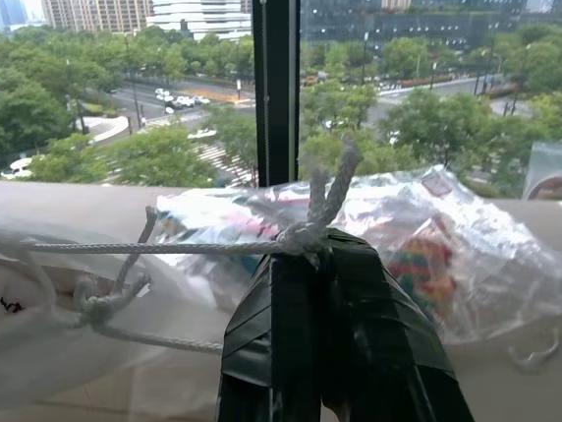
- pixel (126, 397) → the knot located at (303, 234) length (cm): 26
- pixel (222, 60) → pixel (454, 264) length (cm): 67
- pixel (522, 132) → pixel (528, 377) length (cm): 77
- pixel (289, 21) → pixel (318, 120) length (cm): 25
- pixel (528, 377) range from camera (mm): 287
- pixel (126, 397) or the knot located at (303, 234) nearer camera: knot located at (303, 234)
